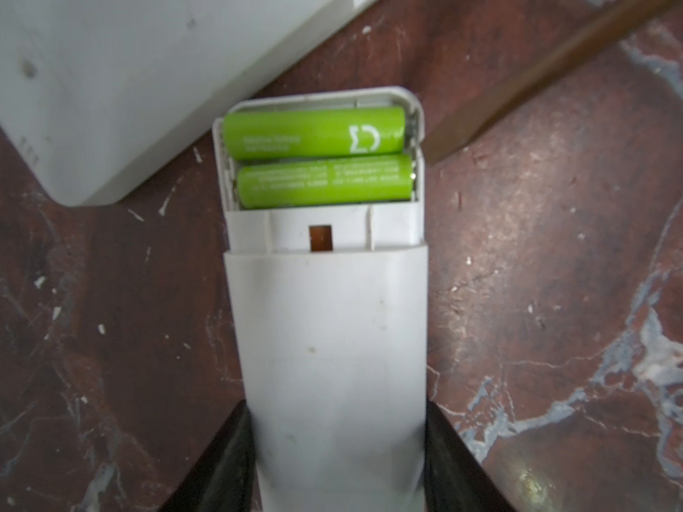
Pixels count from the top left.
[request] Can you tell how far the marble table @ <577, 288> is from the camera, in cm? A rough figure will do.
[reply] 8 cm
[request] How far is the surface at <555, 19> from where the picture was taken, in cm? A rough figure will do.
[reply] 7 cm
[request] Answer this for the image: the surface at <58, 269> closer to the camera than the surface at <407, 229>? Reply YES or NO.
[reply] NO
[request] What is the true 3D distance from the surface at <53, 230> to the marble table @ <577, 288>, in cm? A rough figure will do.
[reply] 17 cm
